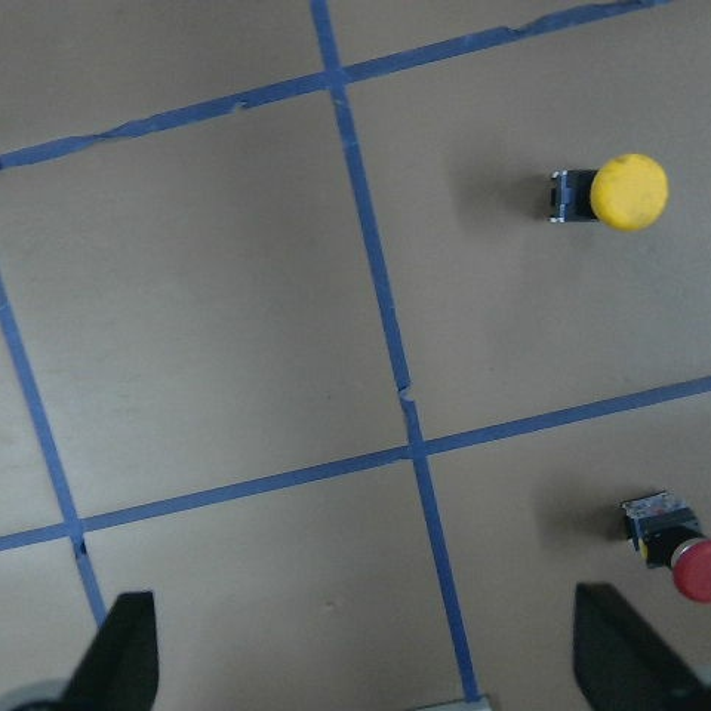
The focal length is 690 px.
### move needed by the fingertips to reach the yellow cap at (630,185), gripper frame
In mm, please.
149 right, then 122 up, then 202 forward

